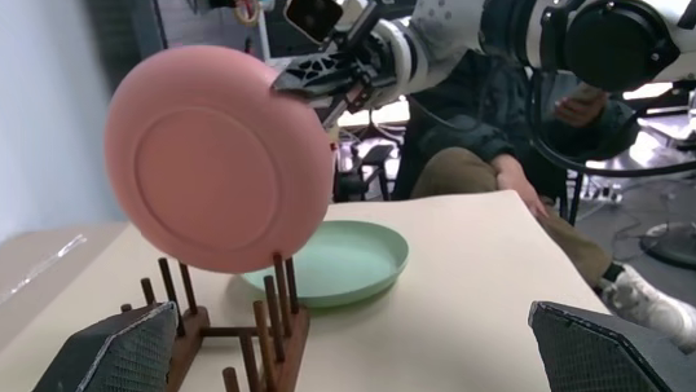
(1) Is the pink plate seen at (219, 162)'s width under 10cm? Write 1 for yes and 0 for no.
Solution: 0
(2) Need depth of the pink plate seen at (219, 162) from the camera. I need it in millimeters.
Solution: It's about 372mm away.
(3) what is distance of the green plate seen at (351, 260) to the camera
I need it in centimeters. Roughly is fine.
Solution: Looks like 58cm.
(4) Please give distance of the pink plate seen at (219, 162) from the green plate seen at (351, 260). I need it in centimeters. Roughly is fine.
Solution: I'd say 25cm.
